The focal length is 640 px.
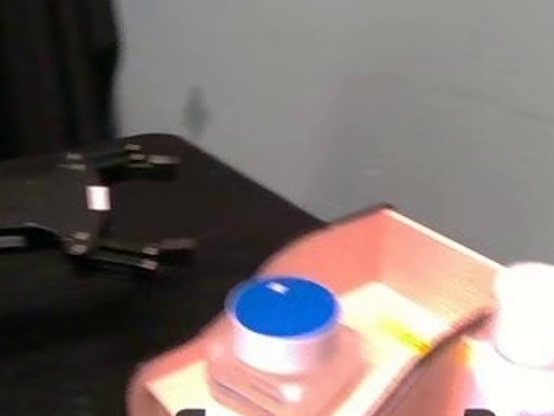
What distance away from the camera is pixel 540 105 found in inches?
17.66

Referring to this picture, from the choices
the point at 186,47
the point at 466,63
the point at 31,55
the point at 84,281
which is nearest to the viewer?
the point at 466,63

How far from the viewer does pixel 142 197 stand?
2.394ft

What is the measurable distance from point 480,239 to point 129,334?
29.7 centimetres

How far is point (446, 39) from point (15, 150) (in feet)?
2.523

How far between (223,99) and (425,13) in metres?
0.348

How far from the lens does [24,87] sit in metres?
0.991

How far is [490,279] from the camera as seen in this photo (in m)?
0.346

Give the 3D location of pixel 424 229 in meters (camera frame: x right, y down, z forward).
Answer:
(0.090, 0.013, 0.384)

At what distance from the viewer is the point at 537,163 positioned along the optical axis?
1.516 ft

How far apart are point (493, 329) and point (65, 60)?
0.897m

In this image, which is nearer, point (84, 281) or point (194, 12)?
point (84, 281)

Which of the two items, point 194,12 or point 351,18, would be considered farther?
point 194,12

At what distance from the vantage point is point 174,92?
35.57 inches

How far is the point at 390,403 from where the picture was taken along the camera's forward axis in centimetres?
28.1

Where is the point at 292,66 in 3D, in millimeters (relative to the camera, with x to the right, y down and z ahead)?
(17, -148, 673)

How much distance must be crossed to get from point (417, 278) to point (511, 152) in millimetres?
151

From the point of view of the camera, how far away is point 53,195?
0.403 m

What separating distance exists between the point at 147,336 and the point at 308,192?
0.272 m

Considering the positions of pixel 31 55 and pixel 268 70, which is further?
pixel 31 55

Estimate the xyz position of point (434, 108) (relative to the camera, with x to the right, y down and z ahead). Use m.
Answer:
(0.132, -0.083, 0.531)

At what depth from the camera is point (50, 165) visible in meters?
0.808

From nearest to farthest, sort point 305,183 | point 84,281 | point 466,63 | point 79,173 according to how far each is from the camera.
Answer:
point 79,173
point 466,63
point 84,281
point 305,183
